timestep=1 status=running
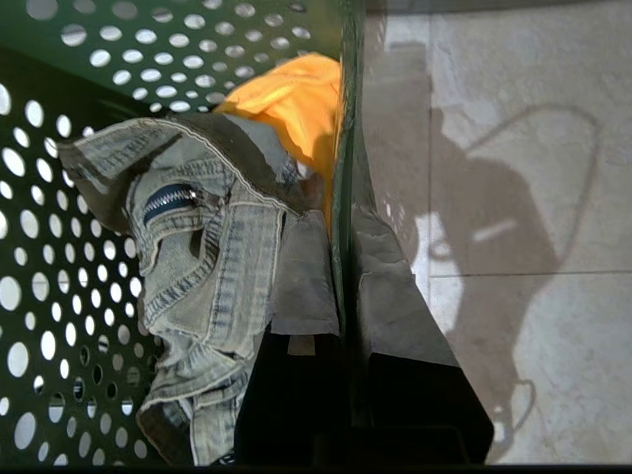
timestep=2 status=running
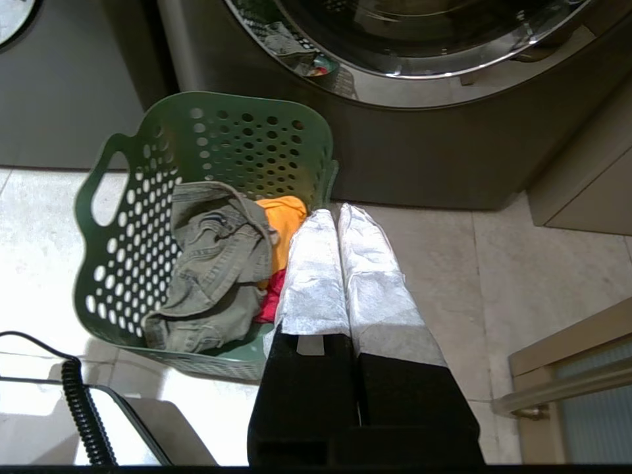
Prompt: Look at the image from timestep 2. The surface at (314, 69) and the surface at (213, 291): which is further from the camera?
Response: The surface at (213, 291).

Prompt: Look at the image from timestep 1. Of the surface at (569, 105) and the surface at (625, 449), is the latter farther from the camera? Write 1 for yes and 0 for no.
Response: 1

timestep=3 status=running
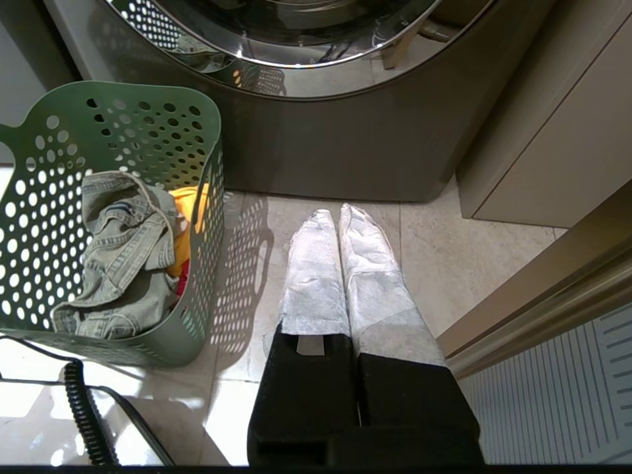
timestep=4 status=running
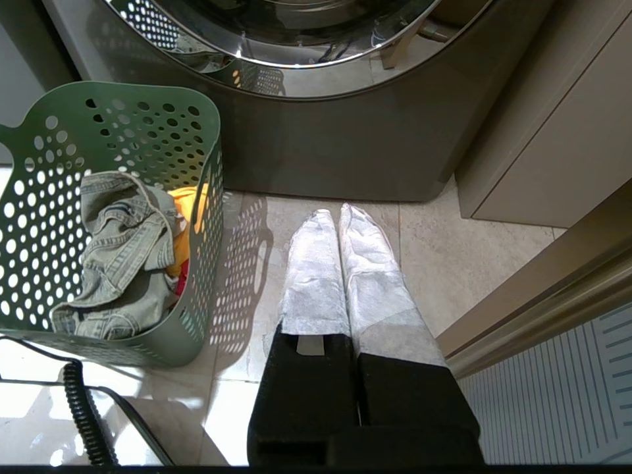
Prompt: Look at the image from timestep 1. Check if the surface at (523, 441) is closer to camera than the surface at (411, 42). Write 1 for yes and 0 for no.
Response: 0

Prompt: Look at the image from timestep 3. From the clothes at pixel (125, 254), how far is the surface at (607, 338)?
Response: 62.8 cm.

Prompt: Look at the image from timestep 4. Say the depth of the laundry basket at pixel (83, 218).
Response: 70.4 cm.

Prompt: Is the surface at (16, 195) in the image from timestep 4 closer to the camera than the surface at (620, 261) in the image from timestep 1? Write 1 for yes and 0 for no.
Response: 1

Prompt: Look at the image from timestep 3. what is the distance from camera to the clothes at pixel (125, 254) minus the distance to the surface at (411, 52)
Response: 11.7 cm.

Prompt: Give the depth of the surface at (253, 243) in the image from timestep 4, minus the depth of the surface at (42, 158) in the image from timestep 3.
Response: 27.9 cm.

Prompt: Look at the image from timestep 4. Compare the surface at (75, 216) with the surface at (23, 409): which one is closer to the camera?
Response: The surface at (23, 409).

